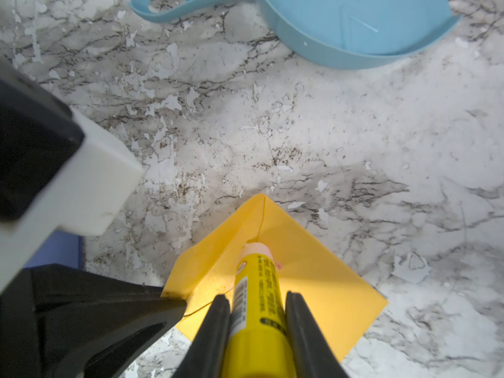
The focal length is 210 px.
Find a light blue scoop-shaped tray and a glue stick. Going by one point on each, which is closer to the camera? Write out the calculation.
Light blue scoop-shaped tray: at (357, 32), depth ≈ 14.7 cm
Glue stick: at (258, 288), depth ≈ 8.2 cm
Compare the depths: 8.2 < 14.7
Closer to the camera: glue stick
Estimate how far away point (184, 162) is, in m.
0.154
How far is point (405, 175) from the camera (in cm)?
14.8
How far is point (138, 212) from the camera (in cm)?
15.5
